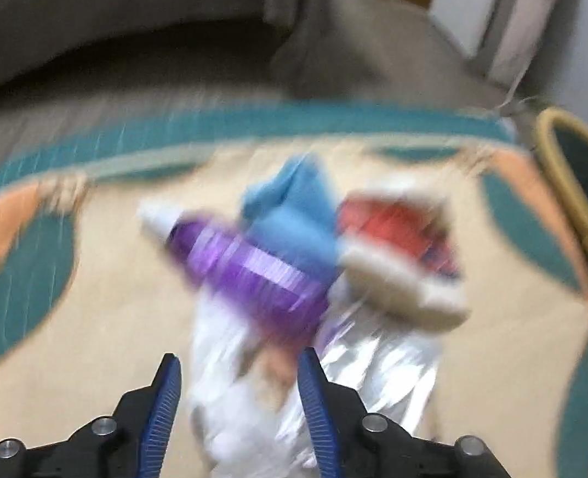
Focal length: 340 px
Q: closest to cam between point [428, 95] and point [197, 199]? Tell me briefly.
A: Pretty sure it's point [197, 199].
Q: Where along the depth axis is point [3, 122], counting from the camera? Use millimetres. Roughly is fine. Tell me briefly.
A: Looks like 594 millimeters.
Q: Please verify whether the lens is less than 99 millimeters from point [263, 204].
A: nope
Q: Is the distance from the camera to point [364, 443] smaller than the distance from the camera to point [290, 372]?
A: yep
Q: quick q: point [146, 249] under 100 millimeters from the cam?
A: nope
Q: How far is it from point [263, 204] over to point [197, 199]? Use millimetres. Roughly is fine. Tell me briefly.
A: Approximately 54 millimeters.
